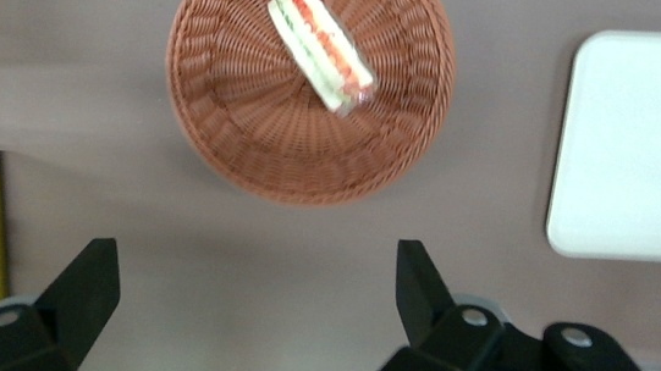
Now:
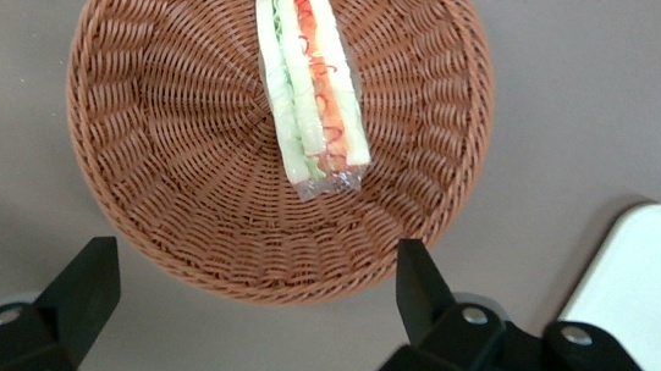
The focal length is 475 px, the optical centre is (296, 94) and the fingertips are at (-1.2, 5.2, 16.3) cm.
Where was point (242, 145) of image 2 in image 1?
[297, 105]
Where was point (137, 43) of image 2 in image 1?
[204, 67]
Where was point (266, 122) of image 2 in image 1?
[306, 84]
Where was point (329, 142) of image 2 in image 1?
[345, 78]
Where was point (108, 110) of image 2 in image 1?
[205, 116]
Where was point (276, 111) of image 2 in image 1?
[308, 73]
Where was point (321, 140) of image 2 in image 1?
[340, 78]
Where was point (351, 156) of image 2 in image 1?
[361, 81]
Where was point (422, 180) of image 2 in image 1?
[422, 81]
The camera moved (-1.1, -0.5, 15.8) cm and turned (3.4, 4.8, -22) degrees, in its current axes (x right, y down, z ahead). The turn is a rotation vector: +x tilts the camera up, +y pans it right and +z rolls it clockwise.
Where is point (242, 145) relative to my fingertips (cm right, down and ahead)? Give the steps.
In image 1: (297, 105)
Lens distortion: small
Corrected for the turn = (297, 105) rotated by (-3.4, -4.8, 22) degrees = (248, 125)
Shift in y = 125 - 145 = -20 px
Pixels from centre = 125 - 94 = 31 px
Depth = (focal length · move down - pixels from centre · move ahead) / shift = (475 · (-0.5) - 31 · 15.8) / (-20) = (-237.5 - 489.8) / (-20) = -727.3 / (-20) = 36.4 cm
Right of the camera = (x - centre x) · depth / focal length = (242 - 296) · 36.4 / 475 = -4.1 cm
Down from the camera = (y - centre y) · depth / focal length = (145 - 94) · 36.4 / 475 = 3.9 cm
From the fingertips = (right, down, depth) - fingertips = (-4.1, 3.9, 36.4) - (-1.2, 5.2, 16.3) = (-2.9, -1.3, 20.1) cm
If I closed now, would that point be between the fingertips? no
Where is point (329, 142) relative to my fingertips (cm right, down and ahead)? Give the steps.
In image 1: (345, 78)
Lens distortion: small
Corrected for the turn = (345, 78) rotated by (-3.4, -4.8, 22) degrees = (303, 117)
Shift in x = 303 - 329 = -26 px
Pixels from centre = 303 - 296 = 7 px
Depth = (focal length · move right - pixels from centre · move ahead) / shift = (475 · (-1.1) - 7 · 15.8) / (-26) = (-522.5 - 110.6) / (-26) = -633.1 / (-26) = 24.4 cm
Right of the camera = (x - centre x) · depth / focal length = (329 - 296) · 24.4 / 475 = 1.7 cm
Down from the camera = (y - centre y) · depth / focal length = (142 - 94) · 24.4 / 475 = 2.5 cm
From the fingertips = (right, down, depth) - fingertips = (1.7, 2.5, 24.4) - (-1.2, 5.2, 16.3) = (2.9, -2.7, 8.1) cm
If I closed now, would that point be between the fingertips? no
